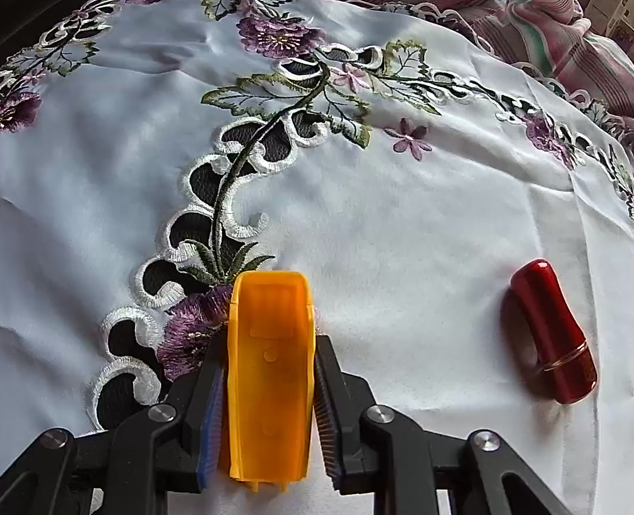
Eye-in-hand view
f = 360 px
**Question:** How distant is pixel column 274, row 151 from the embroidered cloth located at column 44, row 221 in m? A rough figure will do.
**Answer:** That's roughly 0.11 m.

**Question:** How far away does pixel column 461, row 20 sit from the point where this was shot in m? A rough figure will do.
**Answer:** Depth: 0.29 m.

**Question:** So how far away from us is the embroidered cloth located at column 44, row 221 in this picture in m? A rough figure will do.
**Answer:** 0.12 m.

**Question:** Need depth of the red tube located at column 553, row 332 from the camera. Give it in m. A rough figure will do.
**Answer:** It's 0.14 m away.

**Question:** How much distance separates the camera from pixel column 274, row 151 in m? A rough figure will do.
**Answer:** Estimated at 0.17 m.

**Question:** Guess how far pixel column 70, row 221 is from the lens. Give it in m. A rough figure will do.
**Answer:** 0.12 m, roughly.

